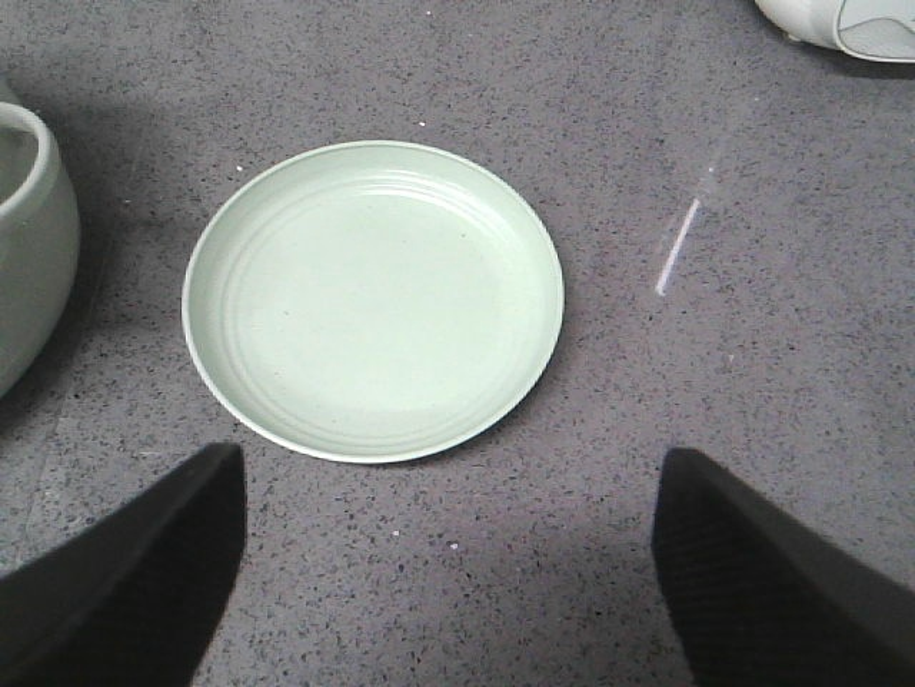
How wide does the white plate measure? (Unit: mm) Don't use digits. One hundred ninety-five millimetres
For this image, determine the depth of the white plate. (Unit: mm) Don't use digits. Three hundred ninety-two millimetres
